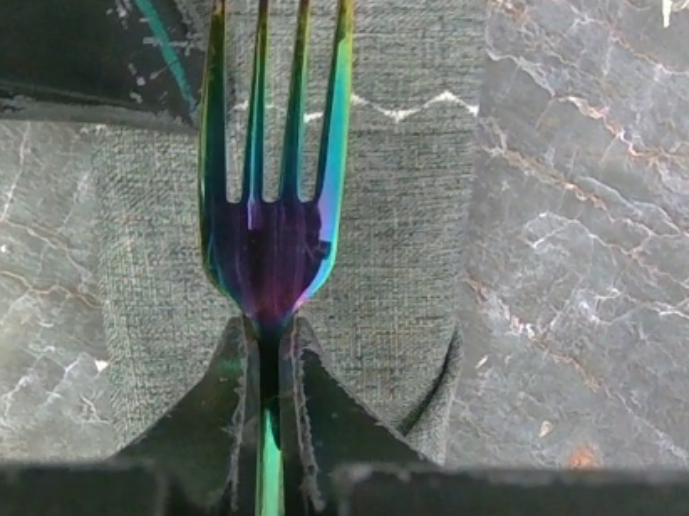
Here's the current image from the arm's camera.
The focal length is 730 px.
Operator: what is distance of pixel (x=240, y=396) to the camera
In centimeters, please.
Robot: 9.9 centimetres
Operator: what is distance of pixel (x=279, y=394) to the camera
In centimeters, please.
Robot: 10.2 centimetres
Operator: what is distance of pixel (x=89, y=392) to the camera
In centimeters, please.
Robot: 17.6 centimetres
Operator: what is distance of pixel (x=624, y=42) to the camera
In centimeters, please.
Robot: 20.8 centimetres
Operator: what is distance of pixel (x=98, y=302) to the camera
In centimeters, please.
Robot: 17.2 centimetres
